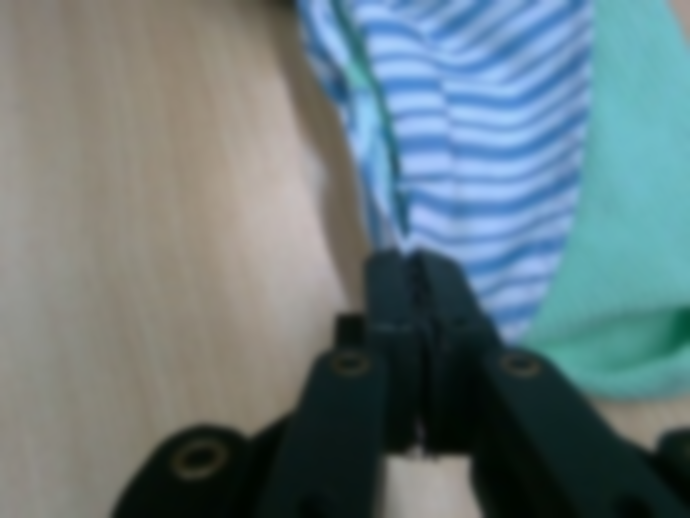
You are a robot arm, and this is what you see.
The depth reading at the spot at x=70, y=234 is 0.13 m.
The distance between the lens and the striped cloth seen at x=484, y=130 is 0.13 m.
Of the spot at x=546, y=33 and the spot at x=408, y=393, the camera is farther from the spot at x=546, y=33.
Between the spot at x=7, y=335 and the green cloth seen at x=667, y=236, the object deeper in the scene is the green cloth seen at x=667, y=236.
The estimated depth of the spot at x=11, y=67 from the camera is 0.14 m.
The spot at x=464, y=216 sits 0.12 m from the camera.
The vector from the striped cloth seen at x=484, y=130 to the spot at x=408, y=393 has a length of 0.09 m.
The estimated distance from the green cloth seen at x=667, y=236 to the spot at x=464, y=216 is 0.07 m.
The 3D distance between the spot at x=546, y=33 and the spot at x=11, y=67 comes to 0.16 m.
